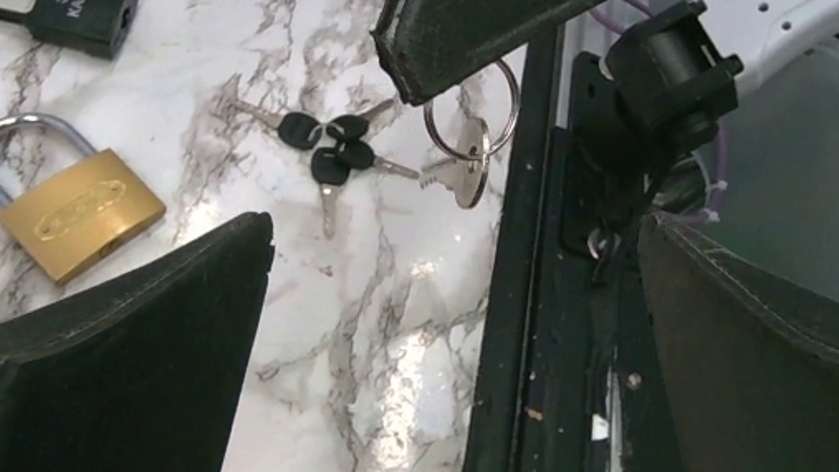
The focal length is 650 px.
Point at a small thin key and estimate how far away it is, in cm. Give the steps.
Location: (298, 128)
Edge pixels: (244, 112), (319, 137)
Apparent size = √((319 - 244)² + (137 - 112)²) = 79 px
Real size ≈ 5.3 cm
Depth = focal length · real size / apparent size = 650 · 5.3 / 79 = 43.6 cm
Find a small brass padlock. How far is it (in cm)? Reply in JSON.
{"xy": [81, 214], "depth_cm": 35.0}
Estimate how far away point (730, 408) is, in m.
0.096
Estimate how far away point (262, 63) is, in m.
0.463
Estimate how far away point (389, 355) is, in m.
0.394
